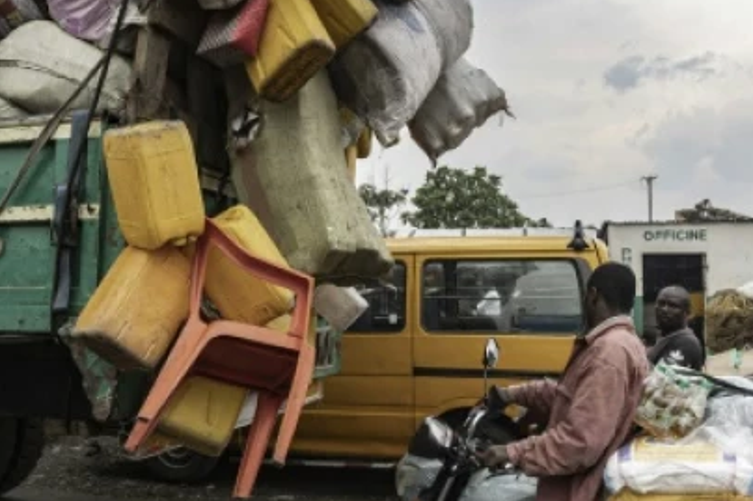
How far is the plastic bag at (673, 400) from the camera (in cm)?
302.5
